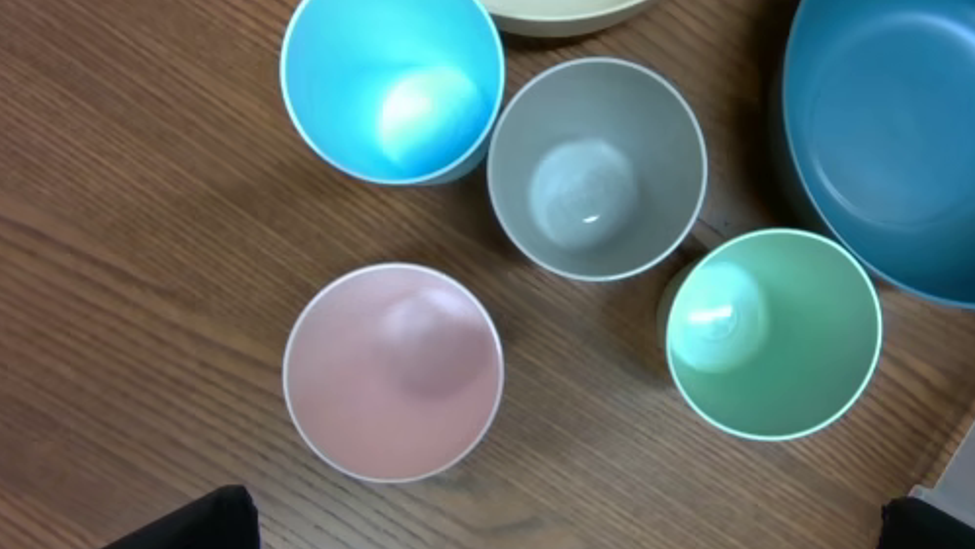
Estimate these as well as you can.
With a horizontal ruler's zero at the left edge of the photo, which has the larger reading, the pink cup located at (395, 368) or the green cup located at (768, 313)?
the green cup
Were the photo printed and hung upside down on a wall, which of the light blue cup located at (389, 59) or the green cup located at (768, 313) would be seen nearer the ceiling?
the green cup
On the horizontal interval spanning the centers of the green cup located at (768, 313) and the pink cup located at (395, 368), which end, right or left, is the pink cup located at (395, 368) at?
left
